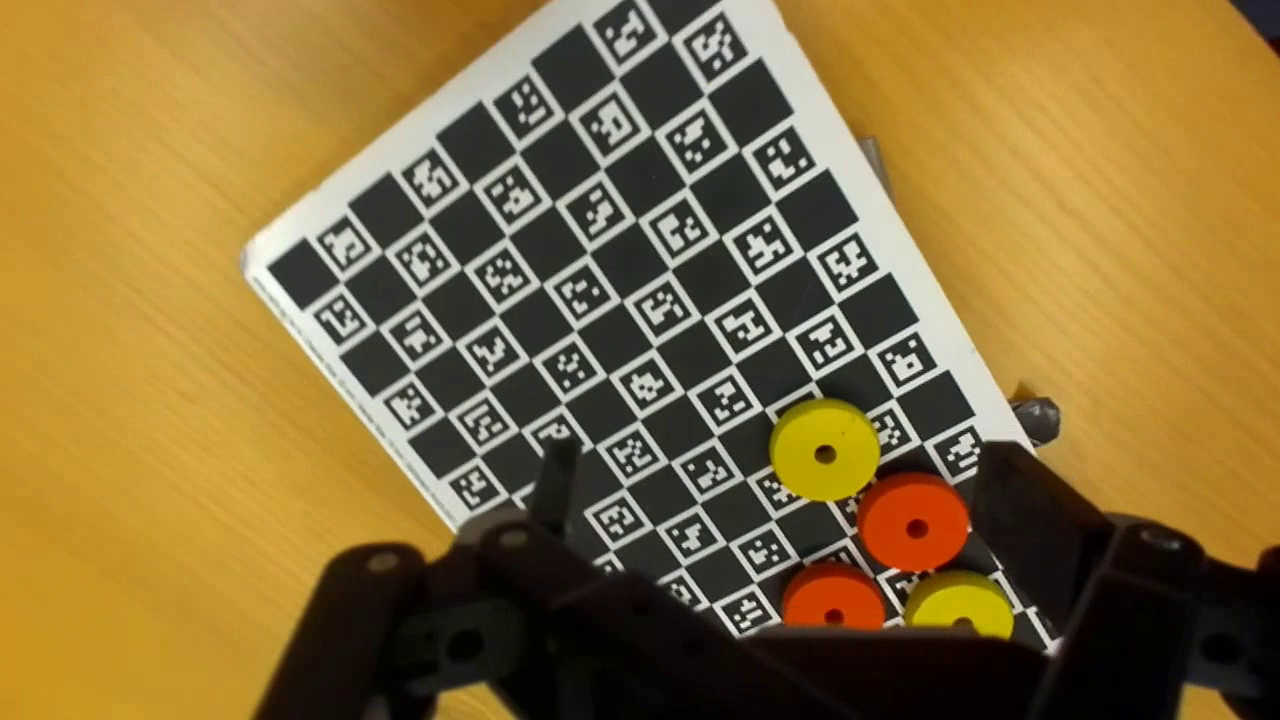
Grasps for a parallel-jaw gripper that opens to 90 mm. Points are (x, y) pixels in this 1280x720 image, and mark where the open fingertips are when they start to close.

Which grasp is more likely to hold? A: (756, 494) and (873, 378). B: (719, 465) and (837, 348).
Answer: A

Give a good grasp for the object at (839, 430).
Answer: [[742, 469], [905, 422]]

